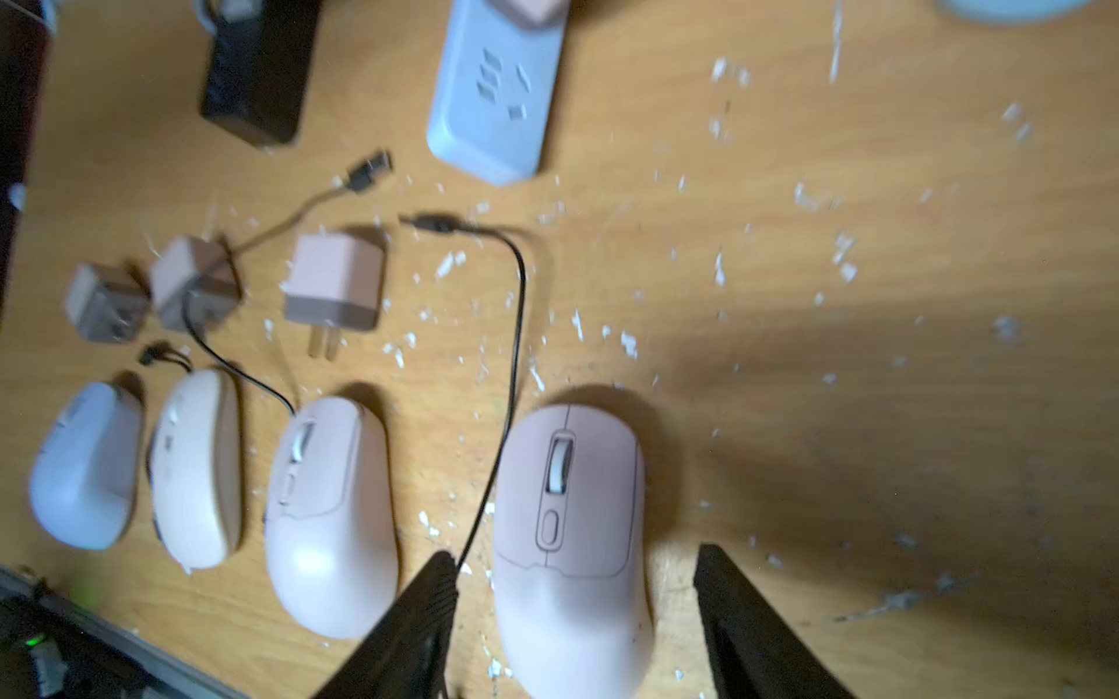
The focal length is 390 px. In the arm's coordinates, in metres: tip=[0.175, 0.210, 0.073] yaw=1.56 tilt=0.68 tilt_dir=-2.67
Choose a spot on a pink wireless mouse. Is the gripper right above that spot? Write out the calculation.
Pink wireless mouse: pixel (570, 515)
Where the gripper would land: (608, 524)
Gap right in the picture ≈ -0.012 m
Gap up in the picture ≈ 0.002 m
Picture right, in the arm's axes = (cos(yaw), sin(yaw)) = (cos(1.56), sin(1.56)) = (0.011, 1.000)
Picture up, in the arm's axes = (-sin(yaw), cos(yaw)) = (-1.000, 0.011)
Move = gap right * picture right + gap up * picture up = -0.012 * (0.011, 1.000) + 0.002 * (-1.000, 0.011) = (-0.002, -0.012) m
New position = tip + move = (0.175, 0.210) + (-0.002, -0.012) = (0.173, 0.198) m
Distance to move = sqrt((-0.002)^2 + (-0.012)^2) = 0.012 m
Lined up (within 0.02 m)? 0.012 < 0.02, so yes
